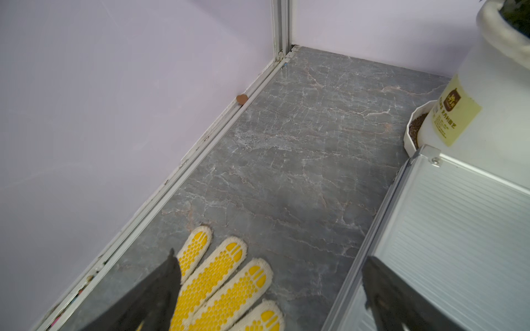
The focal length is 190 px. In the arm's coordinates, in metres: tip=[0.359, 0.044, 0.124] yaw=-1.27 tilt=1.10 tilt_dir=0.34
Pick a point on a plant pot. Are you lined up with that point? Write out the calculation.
Plant pot: at (475, 124)
Spot straight below the gripper: (274, 287)
Offset right in the image: about 0.192 m
Offset up in the image: about 0.113 m
Image right, in the arm's axes = (cos(yaw), sin(yaw)) = (cos(-1.27), sin(-1.27)) = (0.296, -0.955)
Image up, in the arm's axes = (-sin(yaw), cos(yaw)) = (0.955, 0.296)
Move = offset right * image right + offset up * image up = 0.192 * (0.296, -0.955) + 0.113 * (0.955, 0.296) = (0.165, -0.150) m
New position = tip + move = (0.359, 0.044) + (0.165, -0.150) = (0.524, -0.106) m
Length of the move = sqrt(0.165^2 + (-0.150)^2) = 0.223 m
Lined up (within 0.02 m)? 0.223 >= 0.02, so no
